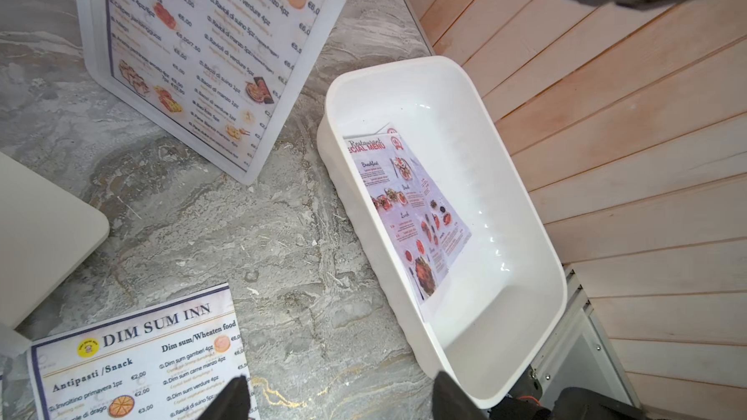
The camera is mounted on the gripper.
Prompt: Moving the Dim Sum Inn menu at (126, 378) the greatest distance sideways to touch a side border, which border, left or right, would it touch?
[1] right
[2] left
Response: [1] right

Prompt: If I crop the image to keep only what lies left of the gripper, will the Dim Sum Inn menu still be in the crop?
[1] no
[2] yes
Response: [2] yes

